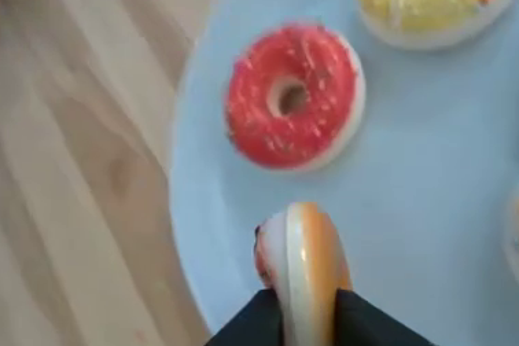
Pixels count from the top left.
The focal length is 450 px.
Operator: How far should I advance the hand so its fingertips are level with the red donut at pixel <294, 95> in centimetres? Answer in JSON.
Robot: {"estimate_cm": 5.7}
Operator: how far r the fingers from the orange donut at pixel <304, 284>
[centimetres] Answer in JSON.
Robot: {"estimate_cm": 1.3}
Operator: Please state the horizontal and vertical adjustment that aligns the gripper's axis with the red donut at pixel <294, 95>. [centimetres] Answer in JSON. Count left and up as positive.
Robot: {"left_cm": 0.3, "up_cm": 4.8}
